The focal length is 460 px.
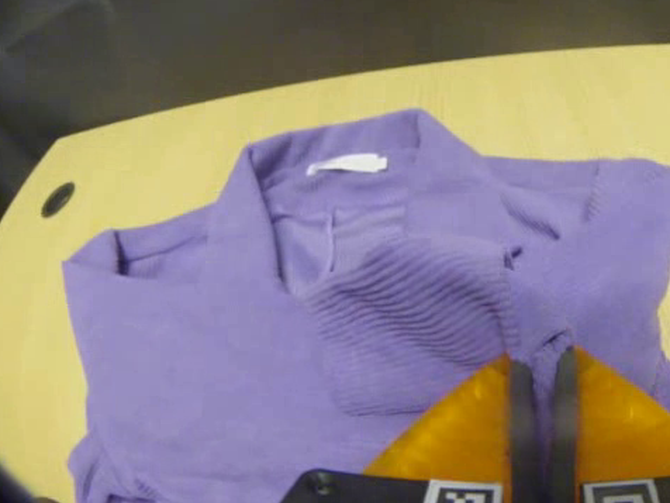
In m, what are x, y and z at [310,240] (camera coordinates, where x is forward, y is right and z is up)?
(0.303, -0.017, 0.008)

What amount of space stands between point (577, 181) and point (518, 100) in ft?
0.435

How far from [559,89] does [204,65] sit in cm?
40.6

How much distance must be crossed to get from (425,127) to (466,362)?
0.209 metres

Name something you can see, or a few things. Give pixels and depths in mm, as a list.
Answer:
- ribbed sleeve (431, 307): 149 mm
- purple garment (248, 330): 252 mm

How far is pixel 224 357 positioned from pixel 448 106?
288 mm

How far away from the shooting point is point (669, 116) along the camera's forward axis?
258 millimetres

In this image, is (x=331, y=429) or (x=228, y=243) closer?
(x=331, y=429)

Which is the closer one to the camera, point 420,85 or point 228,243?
point 228,243

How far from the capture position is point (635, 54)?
1.058ft

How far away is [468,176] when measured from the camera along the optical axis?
27.2cm

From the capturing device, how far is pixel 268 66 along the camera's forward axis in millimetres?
474

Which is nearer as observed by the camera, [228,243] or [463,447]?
[463,447]

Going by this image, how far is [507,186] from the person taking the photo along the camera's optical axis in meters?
0.261

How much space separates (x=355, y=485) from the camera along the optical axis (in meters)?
0.080

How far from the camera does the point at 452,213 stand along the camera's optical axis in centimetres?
26.1

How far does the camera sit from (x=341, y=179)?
337mm

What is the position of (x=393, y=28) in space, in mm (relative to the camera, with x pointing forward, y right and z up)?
(399, 42, 247)
